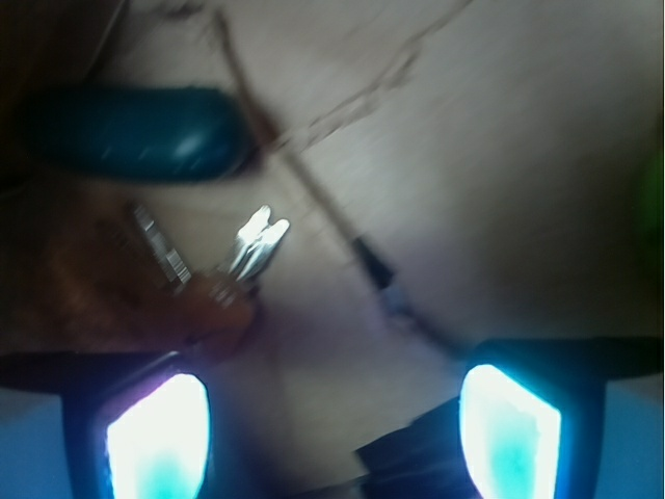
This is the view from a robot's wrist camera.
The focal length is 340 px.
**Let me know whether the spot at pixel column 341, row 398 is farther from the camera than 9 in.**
No

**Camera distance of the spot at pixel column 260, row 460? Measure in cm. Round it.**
12 cm

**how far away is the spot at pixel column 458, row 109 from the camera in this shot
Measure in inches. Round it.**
3 in

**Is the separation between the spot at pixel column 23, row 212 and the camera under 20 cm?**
Yes

